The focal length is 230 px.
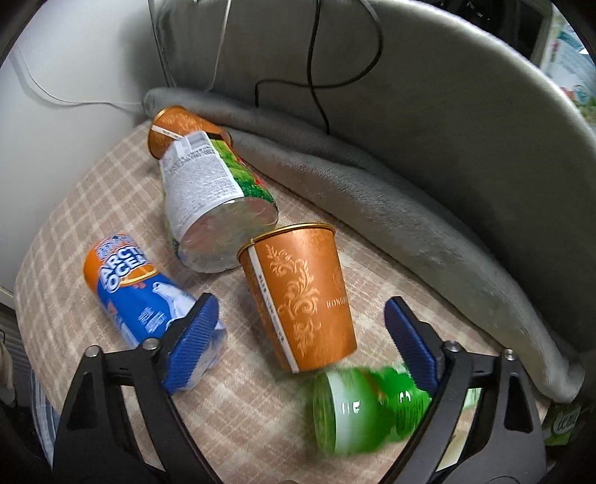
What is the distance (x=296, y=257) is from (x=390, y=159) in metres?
0.126

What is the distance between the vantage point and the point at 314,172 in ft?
0.652

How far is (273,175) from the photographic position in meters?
0.230

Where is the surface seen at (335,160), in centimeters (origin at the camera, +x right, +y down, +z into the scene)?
(3.3, -6.8, 19.8)

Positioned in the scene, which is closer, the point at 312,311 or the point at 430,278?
the point at 312,311

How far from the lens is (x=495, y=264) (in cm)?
14.6

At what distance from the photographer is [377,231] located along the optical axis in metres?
0.189

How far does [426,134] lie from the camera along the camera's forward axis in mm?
143

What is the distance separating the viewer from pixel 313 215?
0.730ft

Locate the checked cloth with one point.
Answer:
(93, 208)

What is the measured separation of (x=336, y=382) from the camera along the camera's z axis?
0.109m

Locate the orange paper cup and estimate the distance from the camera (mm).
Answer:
[298,298], 125 mm

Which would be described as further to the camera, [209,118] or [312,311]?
[209,118]

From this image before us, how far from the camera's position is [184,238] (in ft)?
0.424

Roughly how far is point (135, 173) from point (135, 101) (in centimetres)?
21.6

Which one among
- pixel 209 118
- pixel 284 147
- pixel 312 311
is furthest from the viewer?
pixel 209 118

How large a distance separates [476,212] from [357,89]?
14.3 cm

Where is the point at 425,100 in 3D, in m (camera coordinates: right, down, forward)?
(0.090, -0.096, 0.124)
